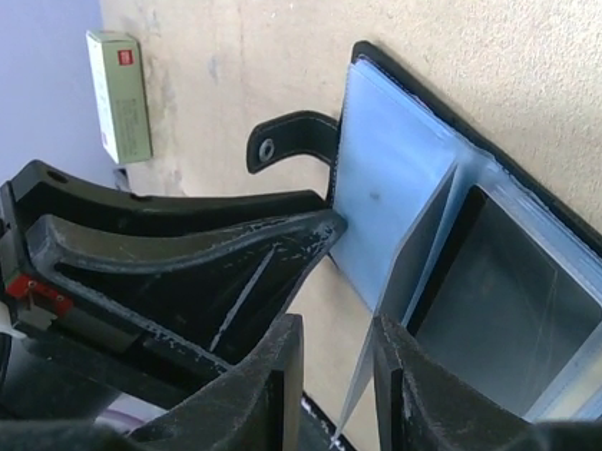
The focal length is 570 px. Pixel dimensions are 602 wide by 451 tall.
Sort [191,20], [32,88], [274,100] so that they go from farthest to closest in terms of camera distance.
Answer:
[32,88], [191,20], [274,100]

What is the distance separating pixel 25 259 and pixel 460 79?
0.146 meters

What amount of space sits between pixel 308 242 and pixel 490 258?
88mm

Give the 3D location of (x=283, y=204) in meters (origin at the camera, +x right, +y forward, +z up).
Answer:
(-0.007, 0.244, 0.009)

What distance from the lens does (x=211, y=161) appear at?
0.413 metres

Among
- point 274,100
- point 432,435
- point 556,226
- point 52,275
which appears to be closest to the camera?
point 432,435

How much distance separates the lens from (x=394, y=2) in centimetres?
19.7

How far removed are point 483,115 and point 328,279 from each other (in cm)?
13.6

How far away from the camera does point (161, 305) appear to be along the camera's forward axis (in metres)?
0.210

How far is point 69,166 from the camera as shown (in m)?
0.712

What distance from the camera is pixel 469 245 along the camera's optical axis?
176mm

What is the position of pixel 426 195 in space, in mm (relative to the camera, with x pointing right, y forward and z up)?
(42, 189, 10)

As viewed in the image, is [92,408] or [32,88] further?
[32,88]

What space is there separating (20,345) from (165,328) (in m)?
0.048

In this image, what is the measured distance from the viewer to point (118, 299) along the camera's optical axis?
196 mm

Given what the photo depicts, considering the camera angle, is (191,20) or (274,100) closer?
(274,100)

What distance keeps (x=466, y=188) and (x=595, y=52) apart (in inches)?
2.11

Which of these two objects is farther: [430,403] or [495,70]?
[495,70]

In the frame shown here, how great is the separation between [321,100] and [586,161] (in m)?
0.136

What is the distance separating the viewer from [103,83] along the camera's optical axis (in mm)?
524

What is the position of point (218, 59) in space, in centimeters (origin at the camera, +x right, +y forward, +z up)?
(-5.0, 35.7, 10.2)

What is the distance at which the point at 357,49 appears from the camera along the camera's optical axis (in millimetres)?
213

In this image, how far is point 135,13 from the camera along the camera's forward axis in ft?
1.678
